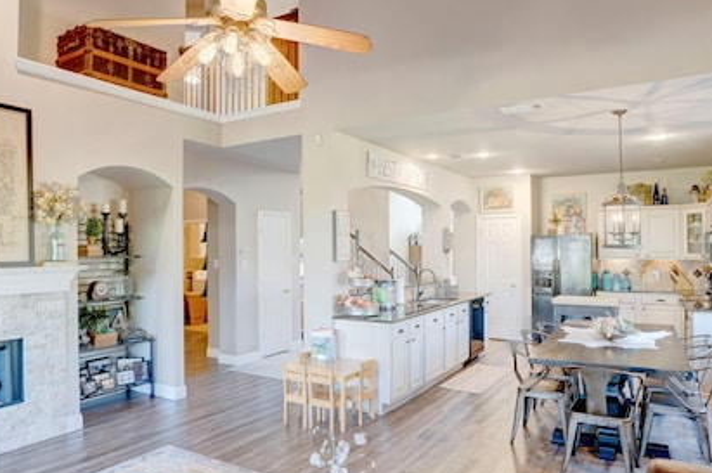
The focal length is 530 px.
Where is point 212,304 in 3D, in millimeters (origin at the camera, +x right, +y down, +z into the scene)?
(-2122, 994, 7755)

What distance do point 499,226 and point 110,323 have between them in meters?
6.13

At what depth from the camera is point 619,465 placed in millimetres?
3940

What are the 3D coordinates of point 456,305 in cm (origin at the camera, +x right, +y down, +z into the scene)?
(124, 86, 667)

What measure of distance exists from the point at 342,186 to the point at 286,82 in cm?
209

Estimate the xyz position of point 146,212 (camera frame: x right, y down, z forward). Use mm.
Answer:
(-2306, -264, 5773)

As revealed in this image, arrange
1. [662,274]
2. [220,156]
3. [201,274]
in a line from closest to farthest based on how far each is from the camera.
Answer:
[220,156] → [662,274] → [201,274]

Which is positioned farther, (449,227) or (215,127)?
(449,227)

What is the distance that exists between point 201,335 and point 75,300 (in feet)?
17.3

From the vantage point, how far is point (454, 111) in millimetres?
4761

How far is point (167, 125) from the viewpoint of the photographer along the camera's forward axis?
5569 mm

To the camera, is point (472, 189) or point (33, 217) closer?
point (33, 217)

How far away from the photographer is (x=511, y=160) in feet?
23.8

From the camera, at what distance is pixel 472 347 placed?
23.7 feet

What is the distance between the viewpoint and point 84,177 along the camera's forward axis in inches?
219

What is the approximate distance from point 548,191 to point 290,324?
4850 mm

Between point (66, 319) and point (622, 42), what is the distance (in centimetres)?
508

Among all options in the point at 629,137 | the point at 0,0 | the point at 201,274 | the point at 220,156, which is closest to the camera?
the point at 0,0

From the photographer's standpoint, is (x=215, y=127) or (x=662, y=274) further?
(x=662, y=274)

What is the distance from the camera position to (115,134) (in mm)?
5082

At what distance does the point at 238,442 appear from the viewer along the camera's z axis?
437cm

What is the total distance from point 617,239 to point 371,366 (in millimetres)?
5169

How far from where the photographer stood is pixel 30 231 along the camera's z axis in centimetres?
446
